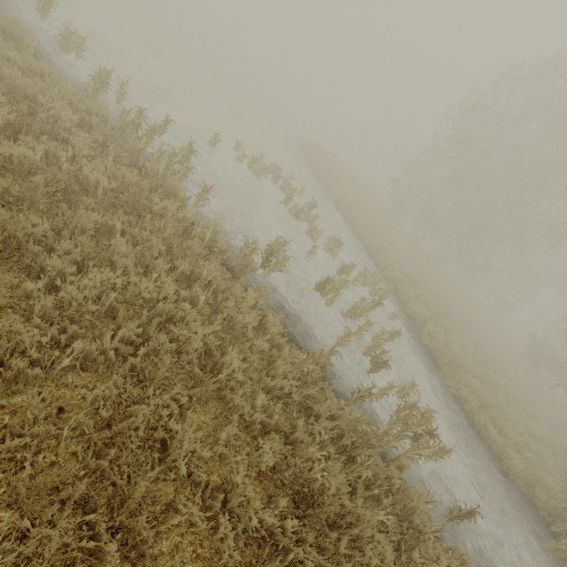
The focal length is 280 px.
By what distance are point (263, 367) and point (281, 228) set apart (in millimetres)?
6580

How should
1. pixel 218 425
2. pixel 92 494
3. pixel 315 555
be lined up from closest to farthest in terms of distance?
1. pixel 92 494
2. pixel 315 555
3. pixel 218 425

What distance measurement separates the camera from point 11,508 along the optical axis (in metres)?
2.34

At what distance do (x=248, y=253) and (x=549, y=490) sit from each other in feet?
43.8

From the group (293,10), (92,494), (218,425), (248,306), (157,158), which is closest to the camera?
(92,494)

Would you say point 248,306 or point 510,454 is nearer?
point 248,306

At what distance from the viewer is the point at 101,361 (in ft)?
10.6

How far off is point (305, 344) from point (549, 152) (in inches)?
846

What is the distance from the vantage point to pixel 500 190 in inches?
908

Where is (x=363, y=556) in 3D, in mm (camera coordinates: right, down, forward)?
(1024, 3491, 3621)

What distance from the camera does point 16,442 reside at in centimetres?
228

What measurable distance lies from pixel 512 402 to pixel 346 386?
1162cm

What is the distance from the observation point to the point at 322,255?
11.6 meters

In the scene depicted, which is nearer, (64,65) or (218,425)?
(218,425)

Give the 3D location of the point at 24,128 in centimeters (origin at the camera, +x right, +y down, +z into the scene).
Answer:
(-411, -245, 449)

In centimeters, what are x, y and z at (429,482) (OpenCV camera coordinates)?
(330, 450, 642)

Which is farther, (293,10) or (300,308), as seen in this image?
(293,10)

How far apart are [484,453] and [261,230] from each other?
33.5 feet

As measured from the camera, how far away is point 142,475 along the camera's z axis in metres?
2.57

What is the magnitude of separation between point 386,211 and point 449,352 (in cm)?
2308

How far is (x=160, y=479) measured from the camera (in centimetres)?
312

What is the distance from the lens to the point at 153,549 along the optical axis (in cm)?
265
